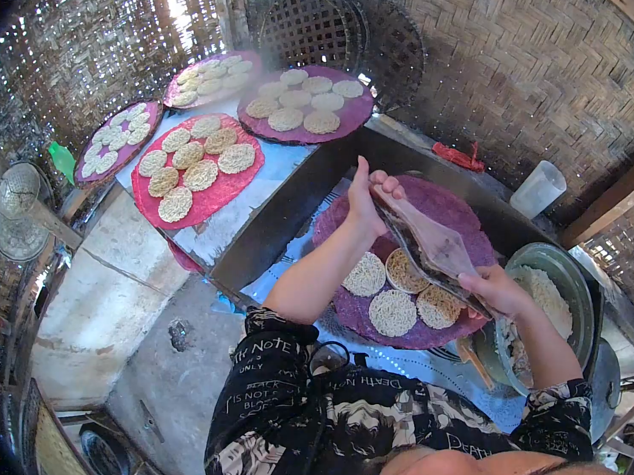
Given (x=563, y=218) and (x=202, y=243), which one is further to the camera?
(x=563, y=218)

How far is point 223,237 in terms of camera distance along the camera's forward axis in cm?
45.0

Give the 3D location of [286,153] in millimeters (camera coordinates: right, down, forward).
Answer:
(-68, -175, 527)

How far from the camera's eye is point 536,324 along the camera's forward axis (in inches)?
9.26

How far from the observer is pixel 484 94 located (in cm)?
51.0

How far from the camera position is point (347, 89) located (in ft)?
2.019

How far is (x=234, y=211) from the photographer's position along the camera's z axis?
473 mm

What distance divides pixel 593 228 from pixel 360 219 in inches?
27.88

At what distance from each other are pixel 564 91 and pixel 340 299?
70.0 centimetres

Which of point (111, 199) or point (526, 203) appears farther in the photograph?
point (111, 199)

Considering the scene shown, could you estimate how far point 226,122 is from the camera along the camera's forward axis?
57.8 cm

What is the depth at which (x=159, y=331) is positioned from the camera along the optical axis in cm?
129.3

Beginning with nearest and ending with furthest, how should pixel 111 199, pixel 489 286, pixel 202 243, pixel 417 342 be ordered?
pixel 489 286 → pixel 417 342 → pixel 202 243 → pixel 111 199

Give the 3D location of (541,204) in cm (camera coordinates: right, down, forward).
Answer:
(62.5, -9.4, 52.7)

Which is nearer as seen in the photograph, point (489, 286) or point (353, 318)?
point (489, 286)

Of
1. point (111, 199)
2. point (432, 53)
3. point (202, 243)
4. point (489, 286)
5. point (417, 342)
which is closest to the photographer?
point (489, 286)

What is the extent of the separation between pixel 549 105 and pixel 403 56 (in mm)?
420

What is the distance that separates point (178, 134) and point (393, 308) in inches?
25.04

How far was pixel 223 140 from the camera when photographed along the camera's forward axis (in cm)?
54.7

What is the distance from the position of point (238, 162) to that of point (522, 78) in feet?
2.290

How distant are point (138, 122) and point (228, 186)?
0.451m

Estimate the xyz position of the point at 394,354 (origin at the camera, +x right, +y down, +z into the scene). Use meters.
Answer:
(0.181, 0.287, 0.568)

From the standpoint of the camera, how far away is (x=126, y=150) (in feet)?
1.803
